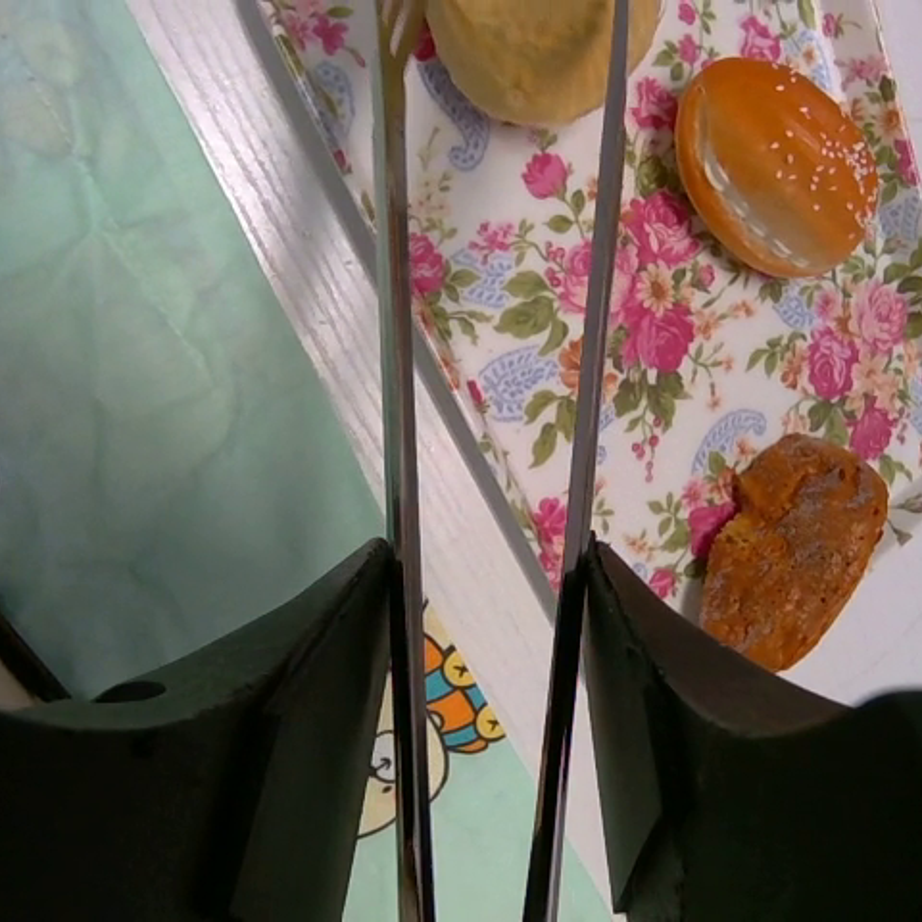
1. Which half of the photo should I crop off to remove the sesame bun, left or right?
right
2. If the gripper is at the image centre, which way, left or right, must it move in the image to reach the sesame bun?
right
